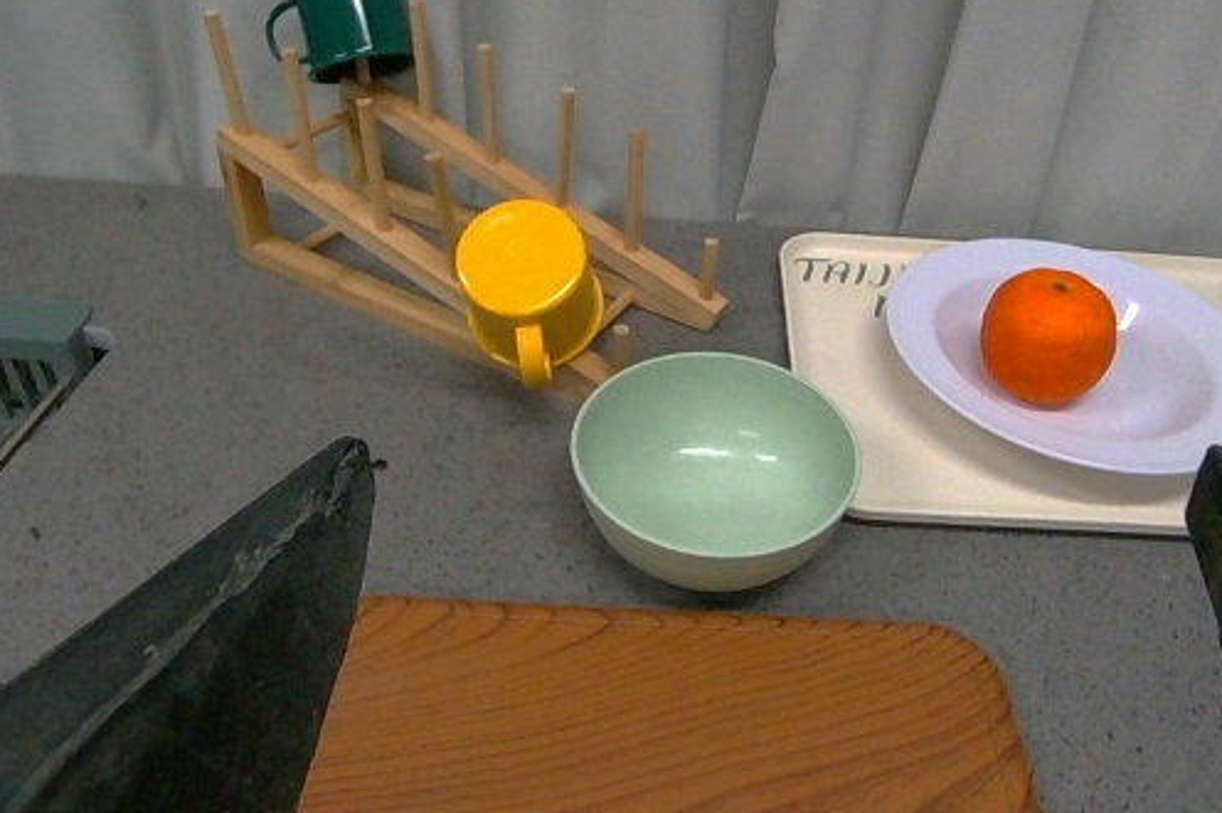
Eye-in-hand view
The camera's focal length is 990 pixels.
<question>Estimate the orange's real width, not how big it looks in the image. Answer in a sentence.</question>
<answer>It measures about 7.3 centimetres.</answer>
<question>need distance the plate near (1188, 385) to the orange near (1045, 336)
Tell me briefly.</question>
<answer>~13.4 centimetres</answer>
